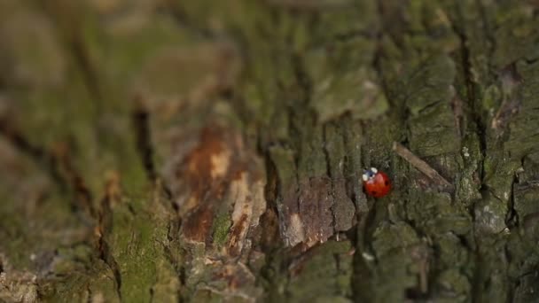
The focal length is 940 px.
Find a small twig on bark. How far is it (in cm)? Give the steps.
Location: (422, 166)
Opposite edges: (393, 143), (453, 190)
Span in the image = √((453 − 393)² + (190 − 143)²) = 76 px
Physical span ≈ 1.4 cm
Depth = focal length × physical span / span in the image = 940 × 1.4 / 76 = 17.3 cm
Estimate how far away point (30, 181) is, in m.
0.145
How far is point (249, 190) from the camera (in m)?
0.163
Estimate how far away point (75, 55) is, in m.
0.139
